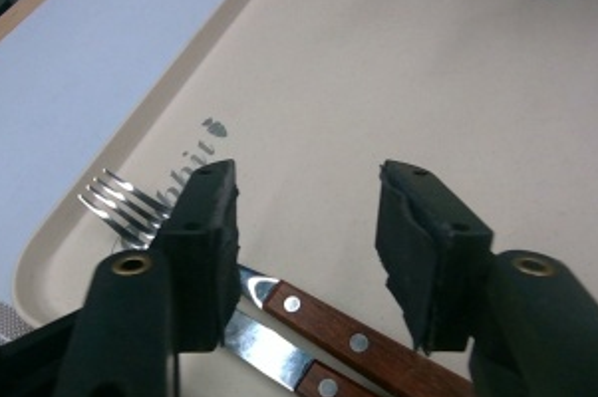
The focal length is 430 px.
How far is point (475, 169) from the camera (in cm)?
17.6
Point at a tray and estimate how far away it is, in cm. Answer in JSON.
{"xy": [471, 80], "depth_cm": 20.4}
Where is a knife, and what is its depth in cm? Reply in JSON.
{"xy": [422, 384], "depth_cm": 12.8}
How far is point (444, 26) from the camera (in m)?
0.231
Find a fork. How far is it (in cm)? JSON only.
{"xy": [136, 219], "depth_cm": 20.5}
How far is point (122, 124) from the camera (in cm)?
23.7
